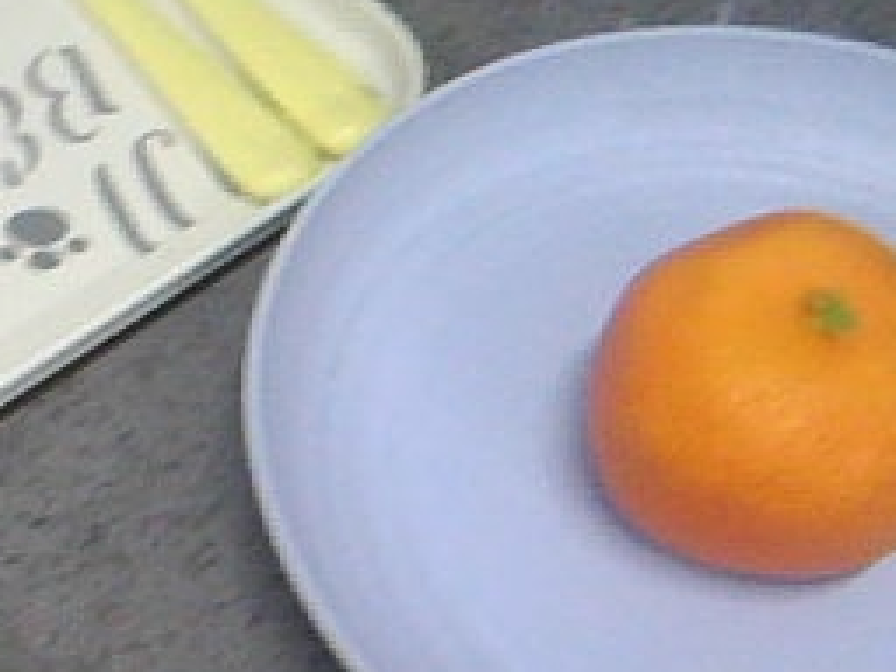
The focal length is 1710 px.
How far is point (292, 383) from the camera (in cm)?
35.8
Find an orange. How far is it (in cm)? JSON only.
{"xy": [789, 393], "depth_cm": 31.5}
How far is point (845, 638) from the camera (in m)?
0.349
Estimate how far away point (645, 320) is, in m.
0.329
